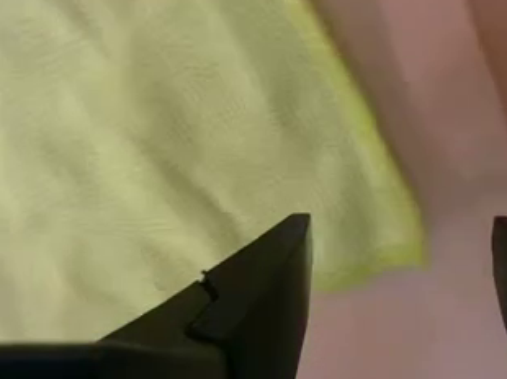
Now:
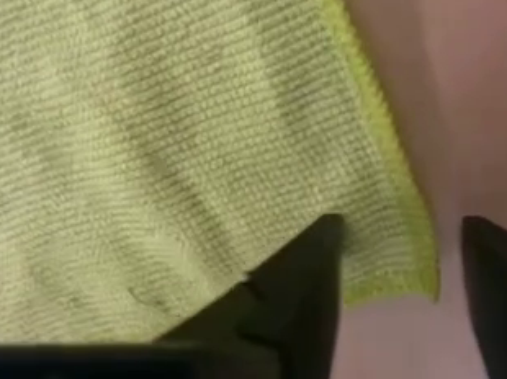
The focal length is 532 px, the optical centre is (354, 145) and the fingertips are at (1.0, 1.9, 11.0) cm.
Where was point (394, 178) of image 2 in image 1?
[380, 166]
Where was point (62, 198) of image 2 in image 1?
[89, 210]
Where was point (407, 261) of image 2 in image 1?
[396, 237]
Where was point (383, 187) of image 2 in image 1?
[371, 174]
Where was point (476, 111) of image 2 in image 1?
[446, 101]
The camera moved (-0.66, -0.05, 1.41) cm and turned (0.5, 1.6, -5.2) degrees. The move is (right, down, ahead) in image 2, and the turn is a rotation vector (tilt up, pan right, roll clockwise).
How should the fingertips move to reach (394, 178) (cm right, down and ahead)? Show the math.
In image 1: (380, 166)
Lens distortion: small
Corrected for the turn = (380, 166) rotated by (-0.5, -1.6, 5.2) degrees = (363, 172)
Shift in x = 363 − 394 = -31 px
Pixels from centre = 363 − 354 = 9 px
Depth = (focal length × move right − pixels from centre × move ahead) ÷ shift = (532 × (-0.66) − 9 × 1.41) ÷ (-31) = (-351.12 − 12.69) ÷ (-31) = -363.81 ÷ (-31) = 11.7 cm
Right of the camera = (x − centre x) × depth ÷ focal length = (394 − 354) × 11.7 ÷ 532 = 0.9 cm
Down from the camera = (y − centre y) × depth ÷ focal length = (178 − 145) × 11.7 ÷ 532 = 0.7 cm
Offset = (right, down, depth) − fingertips = (0.9, 0.7, 11.7) − (1.0, 1.9, 11.0) = (-0.1, -1.2, 0.7) cm
If I closed now, would that point be between the fingertips? maybe
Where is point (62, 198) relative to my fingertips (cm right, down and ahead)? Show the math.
In image 1: (89, 210)
Lens distortion: small
Corrected for the turn = (89, 210) rotated by (-0.5, -1.6, 5.2) degrees = (65, 190)
Shift in y = 190 − 198 = -8 px, too small to triangulate
Depth ≈ 11.7 cm
Right of the camera = (x − centre x) × depth ÷ focal length = (62 − 354) × 11.7 ÷ 532 = -6.4 cm
Down from the camera = (y − centre y) × depth ÷ focal length = (198 − 145) × 11.7 ÷ 532 = 1.2 cm
Offset = (right, down, depth) − fingertips = (-6.4, 1.2, 11.7) − (1.0, 1.9, 11.0) = (-7.4, -0.7, 0.7) cm
If I closed now, would that point be between the fingertips? no
